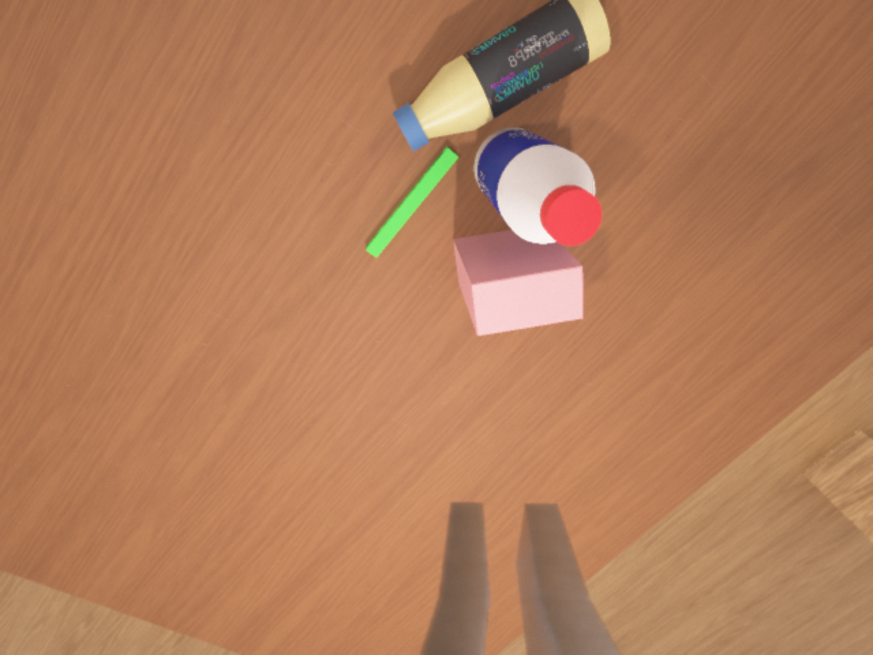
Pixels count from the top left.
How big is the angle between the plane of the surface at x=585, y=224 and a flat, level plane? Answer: 0 degrees
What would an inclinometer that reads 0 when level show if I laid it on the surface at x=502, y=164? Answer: 90 degrees
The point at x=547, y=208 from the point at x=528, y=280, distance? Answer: 8.1 cm
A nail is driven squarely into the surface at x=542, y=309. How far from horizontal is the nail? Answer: 90 degrees
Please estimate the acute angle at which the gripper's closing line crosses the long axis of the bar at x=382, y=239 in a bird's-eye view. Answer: 50 degrees
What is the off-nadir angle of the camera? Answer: 27 degrees
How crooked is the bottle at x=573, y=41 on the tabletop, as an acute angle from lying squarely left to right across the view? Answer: 29 degrees
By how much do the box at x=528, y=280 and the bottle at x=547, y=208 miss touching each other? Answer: 2.2 cm
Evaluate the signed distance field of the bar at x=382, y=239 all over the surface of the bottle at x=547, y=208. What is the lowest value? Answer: 1.4 cm
